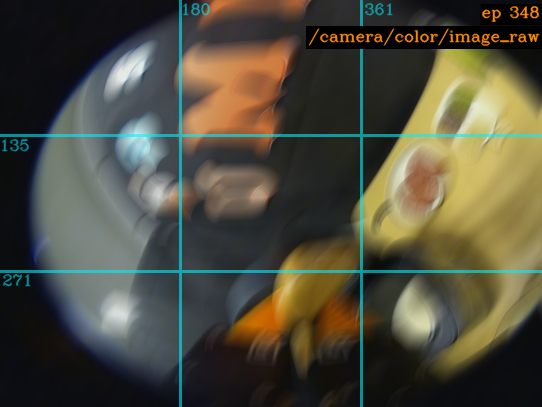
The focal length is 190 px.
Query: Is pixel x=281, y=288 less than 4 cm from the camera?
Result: No.
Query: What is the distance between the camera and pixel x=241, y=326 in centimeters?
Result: 8.2
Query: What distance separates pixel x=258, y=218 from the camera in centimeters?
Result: 89.4
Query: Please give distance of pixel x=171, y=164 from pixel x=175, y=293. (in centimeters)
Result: 92.7
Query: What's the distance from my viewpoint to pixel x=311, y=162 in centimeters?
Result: 59.1
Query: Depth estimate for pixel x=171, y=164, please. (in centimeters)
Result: 61.3
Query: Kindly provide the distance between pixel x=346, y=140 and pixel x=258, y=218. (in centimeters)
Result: 58.1
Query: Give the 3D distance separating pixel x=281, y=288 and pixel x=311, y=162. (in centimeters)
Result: 56.3
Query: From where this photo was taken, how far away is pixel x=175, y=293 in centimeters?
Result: 94.0
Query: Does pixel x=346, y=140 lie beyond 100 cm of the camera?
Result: No.
